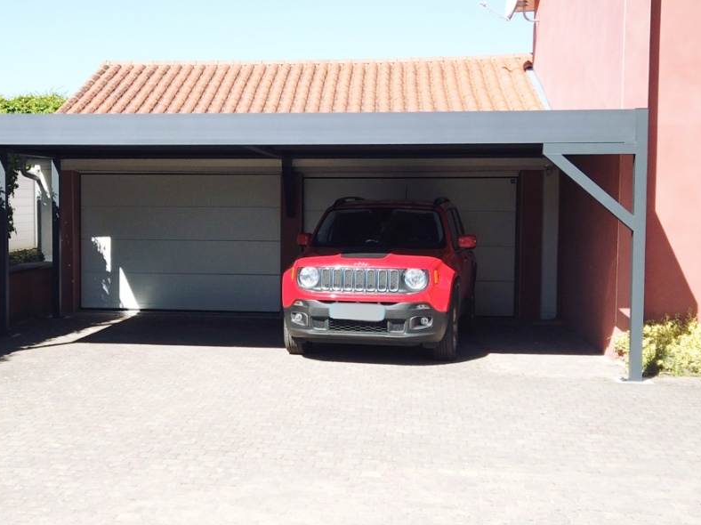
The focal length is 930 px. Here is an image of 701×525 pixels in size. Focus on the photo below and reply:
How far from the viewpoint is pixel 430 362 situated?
10881 mm

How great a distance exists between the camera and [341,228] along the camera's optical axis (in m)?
11.6

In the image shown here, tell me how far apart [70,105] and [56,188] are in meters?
1.46

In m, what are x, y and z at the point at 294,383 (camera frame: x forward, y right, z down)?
(9.49, -0.58, 1.24)

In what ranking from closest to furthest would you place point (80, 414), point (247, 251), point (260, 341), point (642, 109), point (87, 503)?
point (87, 503), point (80, 414), point (642, 109), point (260, 341), point (247, 251)

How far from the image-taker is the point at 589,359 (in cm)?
1119

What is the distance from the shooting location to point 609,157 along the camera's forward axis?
11.4m

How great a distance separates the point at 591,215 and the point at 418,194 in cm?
311

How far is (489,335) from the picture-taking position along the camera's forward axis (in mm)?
13269

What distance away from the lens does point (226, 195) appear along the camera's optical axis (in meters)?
14.9

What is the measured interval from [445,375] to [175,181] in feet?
21.8

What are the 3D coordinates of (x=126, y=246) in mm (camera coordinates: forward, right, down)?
(15030, -3689, -257)

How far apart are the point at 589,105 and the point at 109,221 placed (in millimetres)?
7656

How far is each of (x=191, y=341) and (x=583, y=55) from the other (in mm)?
6477

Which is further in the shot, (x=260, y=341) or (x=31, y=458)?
(x=260, y=341)

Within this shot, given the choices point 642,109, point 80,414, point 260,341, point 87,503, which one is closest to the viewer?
point 87,503

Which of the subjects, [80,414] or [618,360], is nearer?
[80,414]

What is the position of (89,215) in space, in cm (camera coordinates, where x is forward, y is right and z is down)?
(1509, -434, -78)

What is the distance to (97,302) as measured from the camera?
49.7 feet

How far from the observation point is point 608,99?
11.4 m

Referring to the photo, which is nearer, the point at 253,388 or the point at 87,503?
the point at 87,503

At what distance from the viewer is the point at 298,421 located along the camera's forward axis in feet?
25.8

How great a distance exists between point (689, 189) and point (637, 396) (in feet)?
9.53
